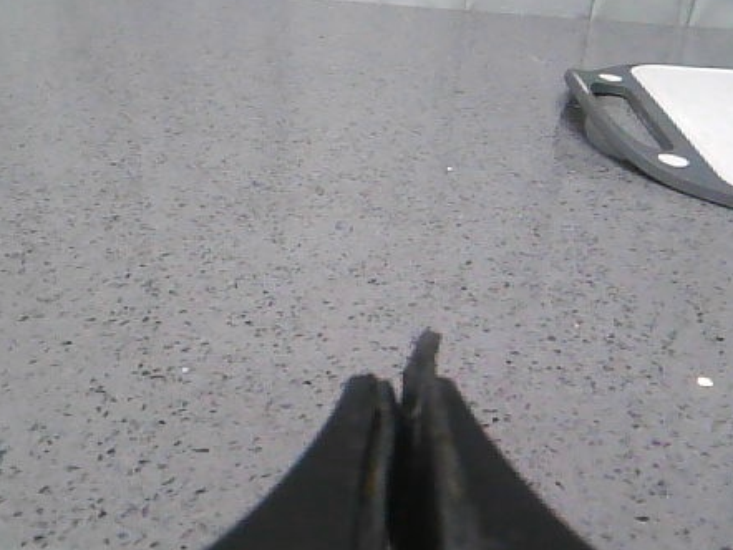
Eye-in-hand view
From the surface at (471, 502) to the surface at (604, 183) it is 329 mm.
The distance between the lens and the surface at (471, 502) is 82 mm.
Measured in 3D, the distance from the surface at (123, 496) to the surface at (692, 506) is 139 mm.
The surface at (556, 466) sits 214 mm from the camera.
